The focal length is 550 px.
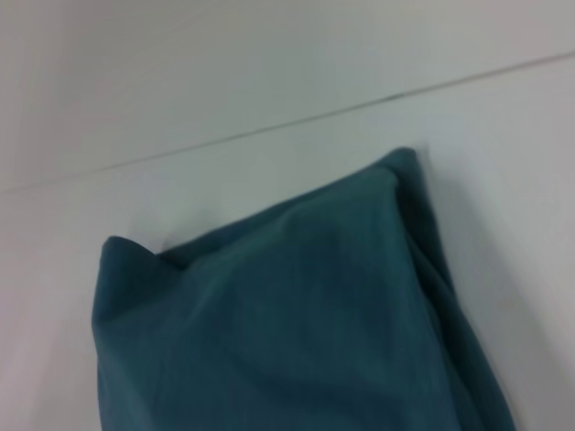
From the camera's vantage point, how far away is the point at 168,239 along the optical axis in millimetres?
440

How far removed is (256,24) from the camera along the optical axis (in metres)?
0.481

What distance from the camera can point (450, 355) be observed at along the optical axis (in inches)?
10.56

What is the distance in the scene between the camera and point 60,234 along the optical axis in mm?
528

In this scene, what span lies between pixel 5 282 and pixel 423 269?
0.438m

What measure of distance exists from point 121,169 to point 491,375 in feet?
1.216

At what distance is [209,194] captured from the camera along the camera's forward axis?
43.3cm

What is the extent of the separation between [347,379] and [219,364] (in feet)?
0.229

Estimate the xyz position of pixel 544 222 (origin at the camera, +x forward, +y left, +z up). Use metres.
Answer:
(0.285, -0.131, -0.004)

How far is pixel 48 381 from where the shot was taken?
46.1 centimetres

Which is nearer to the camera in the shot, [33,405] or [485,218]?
[485,218]

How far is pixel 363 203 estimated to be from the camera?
304mm

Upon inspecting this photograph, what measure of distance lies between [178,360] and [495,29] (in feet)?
0.893

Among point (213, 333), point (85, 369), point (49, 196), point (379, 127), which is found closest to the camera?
point (213, 333)

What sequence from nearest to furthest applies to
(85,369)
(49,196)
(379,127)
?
1. (379,127)
2. (85,369)
3. (49,196)

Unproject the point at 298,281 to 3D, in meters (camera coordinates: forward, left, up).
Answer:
(0.293, -0.006, -0.035)

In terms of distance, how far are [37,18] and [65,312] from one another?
0.453 meters

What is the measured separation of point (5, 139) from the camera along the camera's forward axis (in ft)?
2.191

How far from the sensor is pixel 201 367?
291mm

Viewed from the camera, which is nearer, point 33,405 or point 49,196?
point 33,405

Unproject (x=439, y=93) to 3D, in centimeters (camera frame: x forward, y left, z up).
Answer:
(34.9, -9.6, 7.6)

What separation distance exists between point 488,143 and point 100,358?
260 mm

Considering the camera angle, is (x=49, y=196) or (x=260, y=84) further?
(x=49, y=196)
